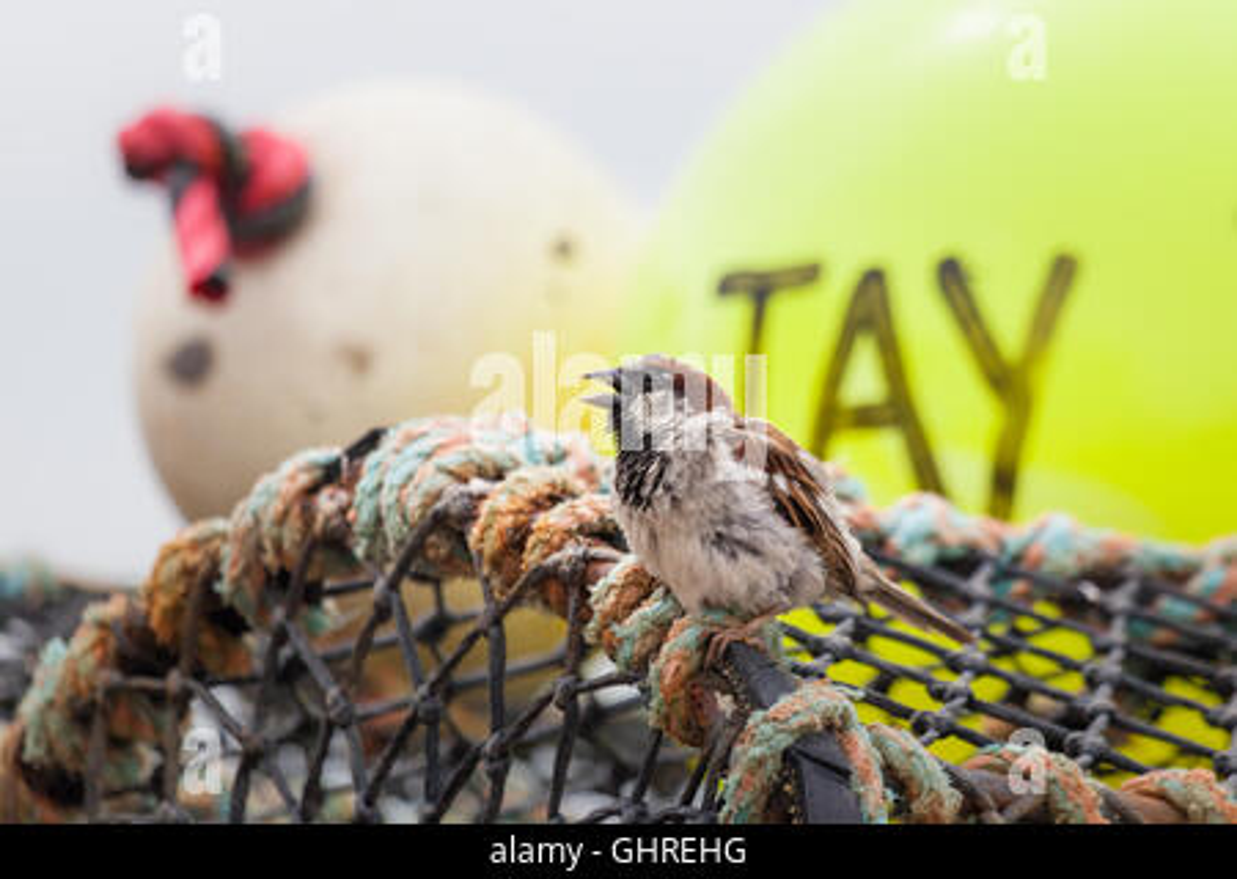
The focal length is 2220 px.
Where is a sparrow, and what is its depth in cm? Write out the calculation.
Location: (732, 504)
Edge pixels: (586, 377), (968, 641)
Size in the image = sqrt((968 - 586)**2 + (641 - 377)**2) = 464 px
Actual size ~ 14.2 cm
Depth = focal length * actual size / size in the image = 2220 * 14.2 / 464 = 67.9 cm
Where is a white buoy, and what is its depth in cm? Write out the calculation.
Location: (383, 287)
Edge pixels: (147, 435), (586, 160)
Size in the image = sqrt((586 - 147)**2 + (435 - 160)**2) = 518 px
Actual size ~ 25.5 cm
Depth = focal length * actual size / size in the image = 2220 * 25.5 / 518 = 109.3 cm
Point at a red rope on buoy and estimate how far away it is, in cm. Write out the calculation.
Location: (218, 188)
Edge pixels: (144, 116), (273, 240)
Size in the image = sqrt((273 - 144)**2 + (240 - 116)**2) = 179 px
Actual size ~ 8.6 cm
Depth = focal length * actual size / size in the image = 2220 * 8.6 / 179 = 106.7 cm
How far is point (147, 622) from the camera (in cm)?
84.3
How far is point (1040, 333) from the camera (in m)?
0.86
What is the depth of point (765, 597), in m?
0.66
